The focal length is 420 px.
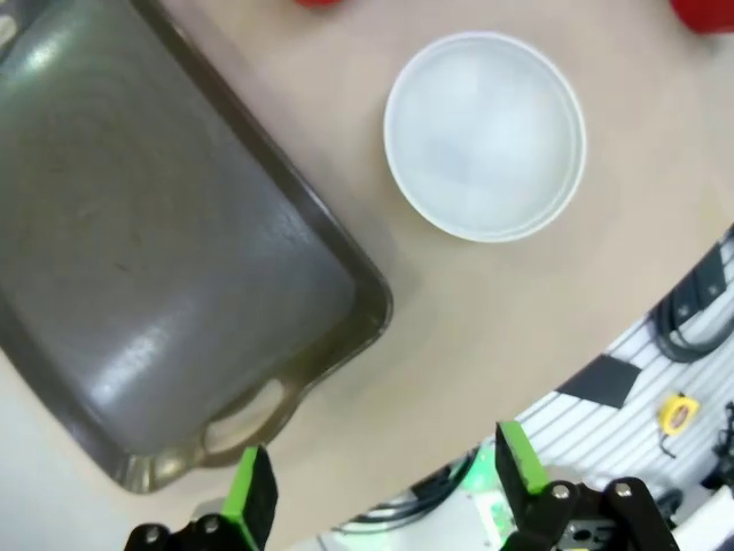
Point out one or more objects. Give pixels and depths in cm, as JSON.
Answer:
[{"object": "white bowl", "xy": [484, 134], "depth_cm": 24.4}]

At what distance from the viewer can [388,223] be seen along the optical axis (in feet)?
0.842

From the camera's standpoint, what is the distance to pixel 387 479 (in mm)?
306

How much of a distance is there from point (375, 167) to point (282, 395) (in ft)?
0.534

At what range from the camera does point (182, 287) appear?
10.34 inches

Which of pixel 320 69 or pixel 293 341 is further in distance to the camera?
pixel 293 341

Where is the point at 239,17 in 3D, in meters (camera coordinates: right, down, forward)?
(-0.081, -0.168, 0.220)

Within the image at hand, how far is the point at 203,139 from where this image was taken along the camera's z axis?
0.239 meters

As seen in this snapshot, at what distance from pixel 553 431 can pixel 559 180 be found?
0.347 m

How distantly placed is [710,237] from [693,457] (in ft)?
1.576

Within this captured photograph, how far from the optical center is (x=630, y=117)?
9.46 inches

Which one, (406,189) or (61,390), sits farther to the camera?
(61,390)

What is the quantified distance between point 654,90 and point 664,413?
45.0cm

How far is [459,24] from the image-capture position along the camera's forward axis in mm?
225

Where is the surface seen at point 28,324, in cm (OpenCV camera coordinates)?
(-28.6, 3.6, 26.6)

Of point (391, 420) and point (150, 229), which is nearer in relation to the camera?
point (150, 229)

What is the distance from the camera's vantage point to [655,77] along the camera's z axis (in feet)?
0.761

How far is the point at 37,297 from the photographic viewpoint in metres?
0.261
